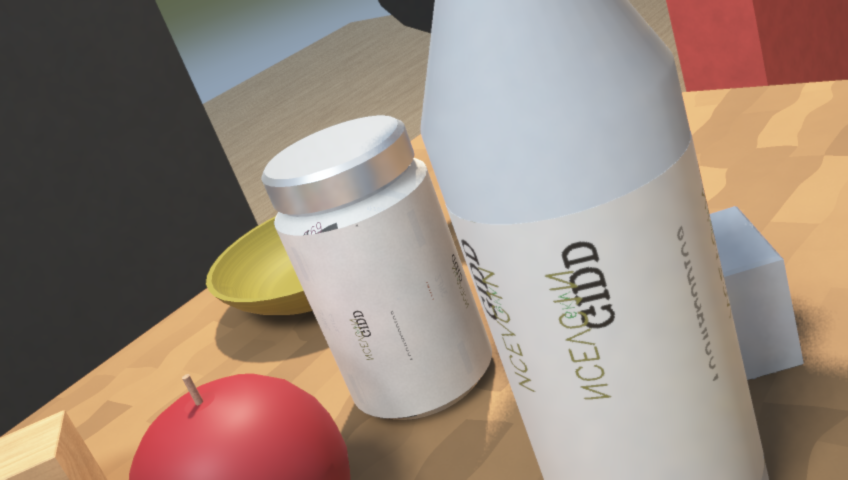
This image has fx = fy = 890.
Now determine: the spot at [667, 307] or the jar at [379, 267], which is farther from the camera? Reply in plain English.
My answer is the jar at [379, 267].

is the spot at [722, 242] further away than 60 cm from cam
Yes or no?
No.

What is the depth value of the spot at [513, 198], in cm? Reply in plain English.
Approximately 19.6 cm.

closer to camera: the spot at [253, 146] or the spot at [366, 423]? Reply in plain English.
The spot at [366, 423], I think.

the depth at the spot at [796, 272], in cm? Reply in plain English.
I'd say 34.9 cm.

